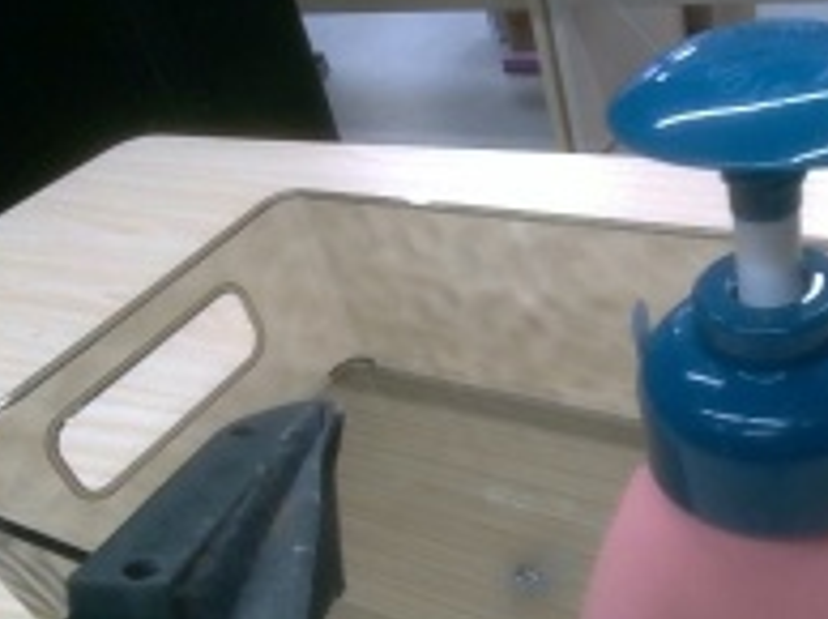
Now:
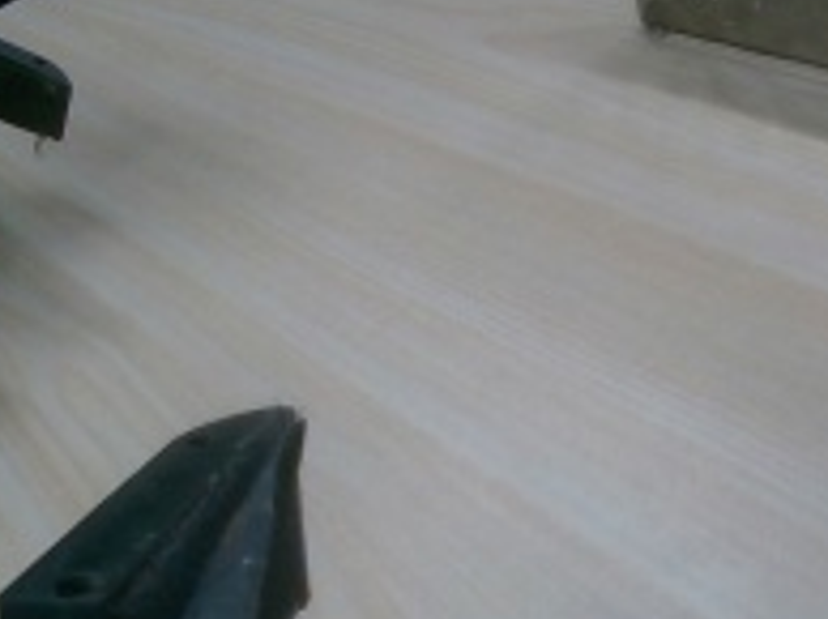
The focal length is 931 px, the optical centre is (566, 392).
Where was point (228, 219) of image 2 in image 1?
out of view
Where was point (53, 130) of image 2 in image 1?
out of view
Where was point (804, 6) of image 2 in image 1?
out of view
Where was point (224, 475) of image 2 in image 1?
on the gripper
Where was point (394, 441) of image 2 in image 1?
out of view
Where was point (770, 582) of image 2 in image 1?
out of view
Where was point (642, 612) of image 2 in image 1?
out of view
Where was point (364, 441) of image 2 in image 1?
out of view
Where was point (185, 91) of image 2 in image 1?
out of view
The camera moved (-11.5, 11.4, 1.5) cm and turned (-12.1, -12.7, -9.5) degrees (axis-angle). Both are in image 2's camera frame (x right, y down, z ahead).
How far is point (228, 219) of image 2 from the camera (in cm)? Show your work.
Match in image 1: out of view, so can't triangulate
Depth: about 28.6 cm
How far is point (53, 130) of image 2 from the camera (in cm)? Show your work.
Match in image 1: out of view, so can't triangulate
Depth: about 29.4 cm
